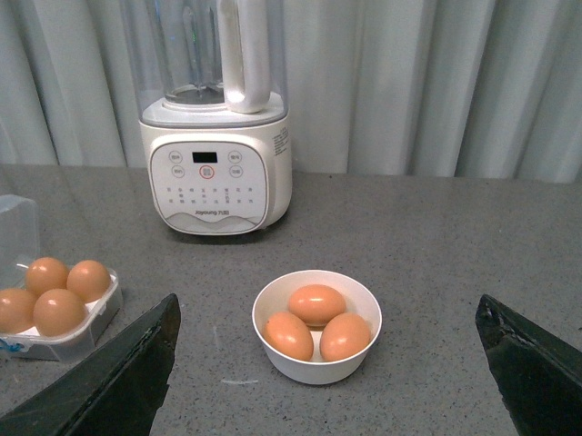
the box at <21, 258> left/right from fingers	left 321 mm
Euclidean distance to the white bowl at <316, 371> from fingertips	225 mm
TCP vertical move in camera frame for the egg at <285, 331>	down
the egg at <285, 331> lateral position vs fingertips	left 14 mm
